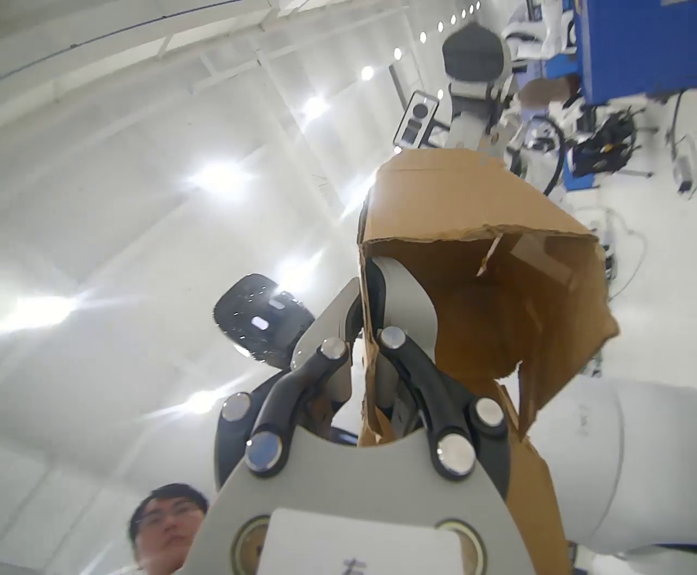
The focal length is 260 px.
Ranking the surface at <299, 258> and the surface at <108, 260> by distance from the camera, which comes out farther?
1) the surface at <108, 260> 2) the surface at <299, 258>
2
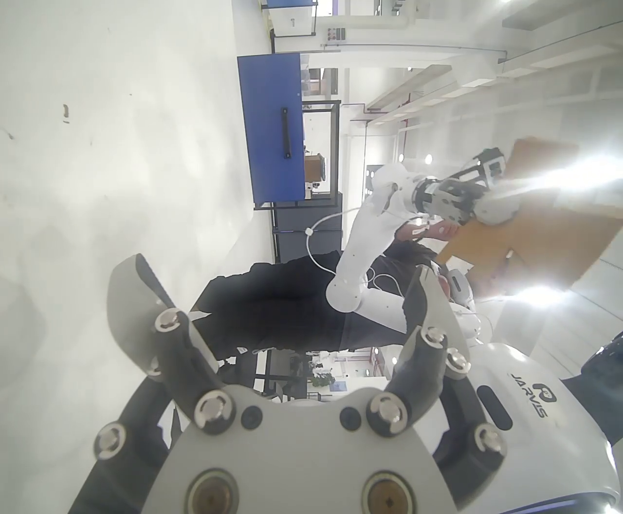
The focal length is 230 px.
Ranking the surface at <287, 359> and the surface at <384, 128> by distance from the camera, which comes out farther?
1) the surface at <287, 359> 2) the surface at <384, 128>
2
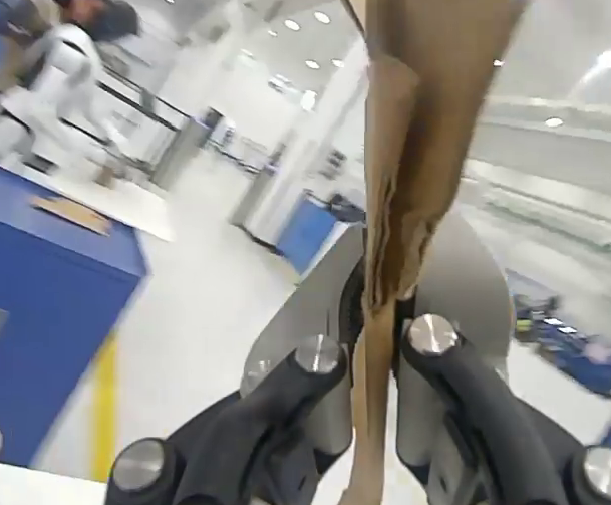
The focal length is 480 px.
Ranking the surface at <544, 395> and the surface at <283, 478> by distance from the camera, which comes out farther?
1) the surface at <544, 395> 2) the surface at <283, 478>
1
